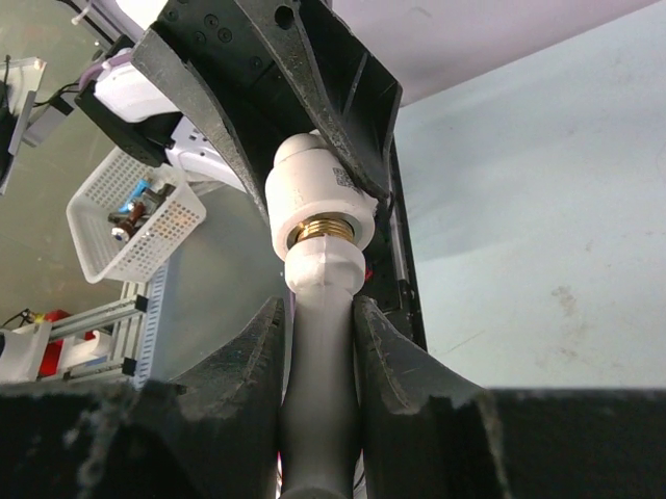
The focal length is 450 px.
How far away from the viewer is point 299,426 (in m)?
0.104

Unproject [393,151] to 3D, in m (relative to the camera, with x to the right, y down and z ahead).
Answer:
(0.098, -0.159, 0.729)

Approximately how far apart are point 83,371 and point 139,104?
591 millimetres

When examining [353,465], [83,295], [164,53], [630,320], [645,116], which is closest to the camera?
[353,465]

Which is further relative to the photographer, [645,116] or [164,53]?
[645,116]

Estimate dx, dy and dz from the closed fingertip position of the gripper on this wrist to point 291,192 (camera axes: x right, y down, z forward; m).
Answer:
(-0.010, -0.038, 0.006)

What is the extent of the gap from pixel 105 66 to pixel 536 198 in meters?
0.530

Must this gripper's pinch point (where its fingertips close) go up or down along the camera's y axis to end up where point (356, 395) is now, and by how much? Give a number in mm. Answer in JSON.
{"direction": "down", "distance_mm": 20}

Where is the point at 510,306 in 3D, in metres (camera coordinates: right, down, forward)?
(0.208, 0.067, 0.530)

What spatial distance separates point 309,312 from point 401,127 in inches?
26.22

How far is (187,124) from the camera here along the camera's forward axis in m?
0.531

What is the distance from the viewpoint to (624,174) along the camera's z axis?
1.767ft

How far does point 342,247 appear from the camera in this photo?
148mm

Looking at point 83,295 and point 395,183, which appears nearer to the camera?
point 395,183

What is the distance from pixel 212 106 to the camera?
195 millimetres

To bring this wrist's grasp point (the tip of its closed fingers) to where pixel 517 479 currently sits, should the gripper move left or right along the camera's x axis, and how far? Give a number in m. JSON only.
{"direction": "right", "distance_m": 0.017}

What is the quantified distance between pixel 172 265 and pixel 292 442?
2.708ft

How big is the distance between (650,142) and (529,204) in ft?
0.499

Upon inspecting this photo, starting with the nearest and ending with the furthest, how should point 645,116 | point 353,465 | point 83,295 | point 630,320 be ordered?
1. point 353,465
2. point 630,320
3. point 645,116
4. point 83,295

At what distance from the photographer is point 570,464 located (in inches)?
1.21

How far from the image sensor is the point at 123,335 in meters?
0.839

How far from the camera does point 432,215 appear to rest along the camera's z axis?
0.640 metres

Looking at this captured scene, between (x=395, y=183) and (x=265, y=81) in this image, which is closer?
(x=265, y=81)

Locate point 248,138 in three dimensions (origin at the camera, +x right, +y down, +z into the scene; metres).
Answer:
(-0.038, -0.049, 0.197)

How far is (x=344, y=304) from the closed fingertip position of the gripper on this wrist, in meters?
0.014

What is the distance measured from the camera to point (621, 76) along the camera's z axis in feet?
1.971

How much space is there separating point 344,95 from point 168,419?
16.1 cm
